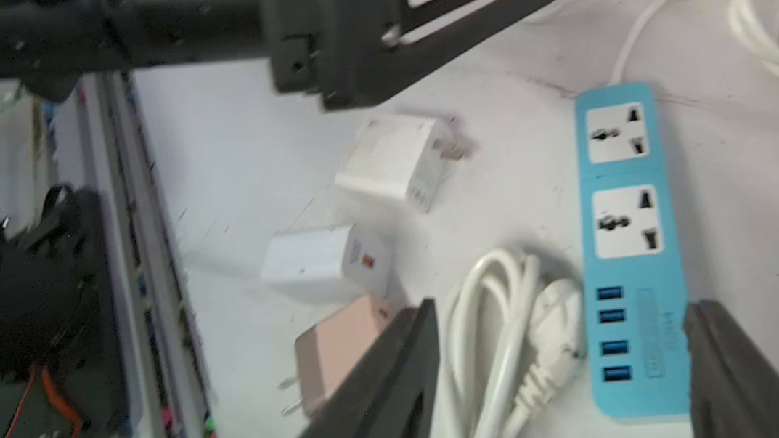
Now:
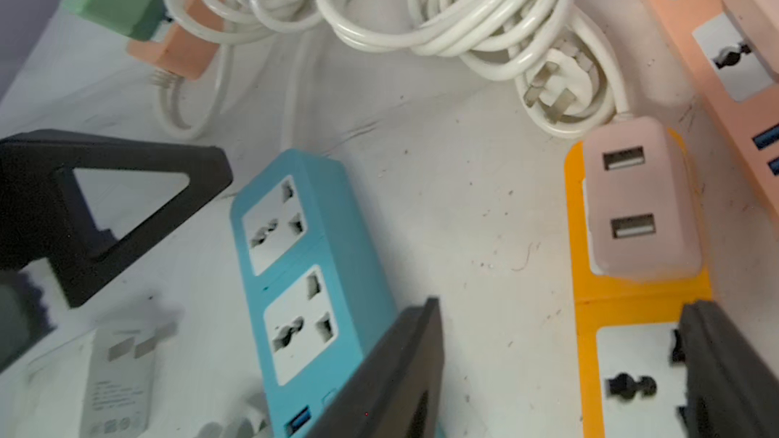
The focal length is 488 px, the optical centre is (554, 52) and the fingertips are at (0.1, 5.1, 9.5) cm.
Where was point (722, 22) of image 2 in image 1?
out of view
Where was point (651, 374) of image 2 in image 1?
out of view
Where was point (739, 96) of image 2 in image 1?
out of view
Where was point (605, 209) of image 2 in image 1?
out of view
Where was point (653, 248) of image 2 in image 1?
out of view
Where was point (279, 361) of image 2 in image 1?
[601, 239]
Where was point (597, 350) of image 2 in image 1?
out of view
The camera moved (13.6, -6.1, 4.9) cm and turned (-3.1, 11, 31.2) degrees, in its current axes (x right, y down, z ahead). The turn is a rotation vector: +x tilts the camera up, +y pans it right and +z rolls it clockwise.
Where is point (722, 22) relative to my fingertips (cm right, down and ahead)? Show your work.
In image 1: out of view, so can't triangulate
Depth by eye ≈ 19.8 cm
Right of the camera = (x − centre x) × depth ÷ focal length = (722 − 554) × 19.8 ÷ 488 = 6.8 cm
Down from the camera = (y − centre y) × depth ÷ focal length = (22 − 52) × 19.8 ÷ 488 = -1.2 cm
Offset = (right, down, depth) − fingertips = (6.8, -1.2, 19.8) − (0.1, 5.1, 9.5) = (6.7, -6.3, 10.3) cm
Is that point where the fingertips would close? no
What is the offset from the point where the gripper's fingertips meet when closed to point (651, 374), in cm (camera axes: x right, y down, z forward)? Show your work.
In image 1: out of view, so can't triangulate
Depth by eye ≈ 16.0 cm
Right of the camera ≈ 3.2 cm
Down from the camera ≈ 9.9 cm
Offset = (right, down, depth) − fingertips = (3.2, 9.9, 16.0) − (0.1, 5.1, 9.5) = (3.1, 4.8, 6.5) cm
Is that point where the fingertips would close? no
